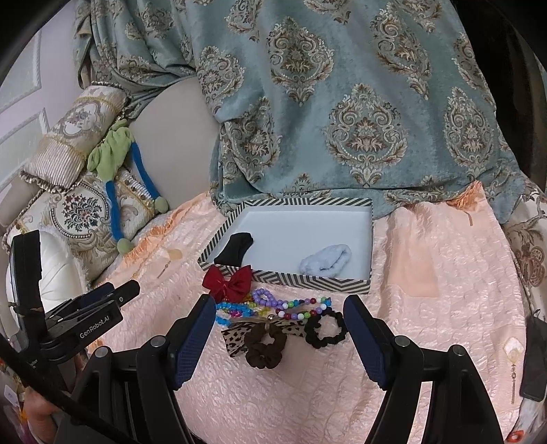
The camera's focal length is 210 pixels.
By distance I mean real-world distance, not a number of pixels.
[INFO] direct distance the spot at pixel (398, 189)–the spot at pixel (348, 131): 19.1 cm
[INFO] camera range to the spot at pixel (256, 272): 35.4 cm
[INFO] depth at the spot at pixel (196, 312): 8.9 cm
[INFO] the spot at pixel (218, 109) distance to camera: 54.3 cm
